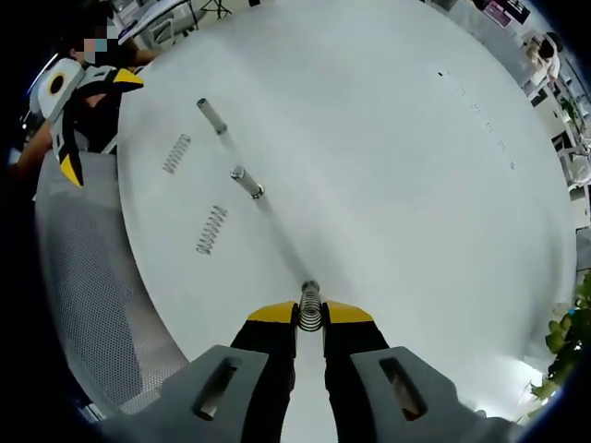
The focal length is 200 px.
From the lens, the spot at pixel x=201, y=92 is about 22.7 cm away.
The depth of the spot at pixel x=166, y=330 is 19.0 cm.
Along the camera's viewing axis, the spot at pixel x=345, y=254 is 18.3 cm out.
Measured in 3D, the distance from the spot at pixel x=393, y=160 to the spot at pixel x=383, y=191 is 4.1 cm.
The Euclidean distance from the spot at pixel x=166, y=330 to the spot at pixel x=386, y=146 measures 37.5 cm.
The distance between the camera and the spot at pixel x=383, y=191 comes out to 19.1 cm.
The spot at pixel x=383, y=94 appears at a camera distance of 21.2 cm.
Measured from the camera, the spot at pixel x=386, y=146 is 19.9 cm away.
